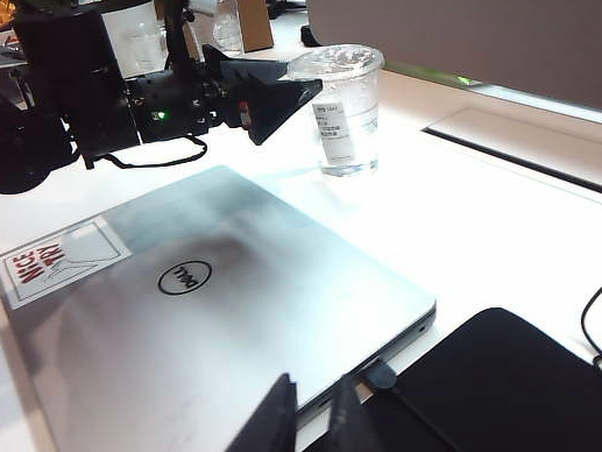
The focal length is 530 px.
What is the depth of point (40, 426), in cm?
32.5
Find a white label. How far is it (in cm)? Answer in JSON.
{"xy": [76, 252], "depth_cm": 45.9}
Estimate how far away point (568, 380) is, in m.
0.31
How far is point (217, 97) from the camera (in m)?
0.43
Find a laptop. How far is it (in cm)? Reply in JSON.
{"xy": [158, 313], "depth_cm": 37.8}
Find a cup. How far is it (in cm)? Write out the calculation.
Position in the image: (345, 108)
Endpoints: (335, 46), (335, 175)
Apparent size = 175 − 46 = 129 px
Actual size ≈ 13.4 cm
Depth = focal length × actual size ÷ apparent size = 530 × 13.4 ÷ 129 = 55.1 cm
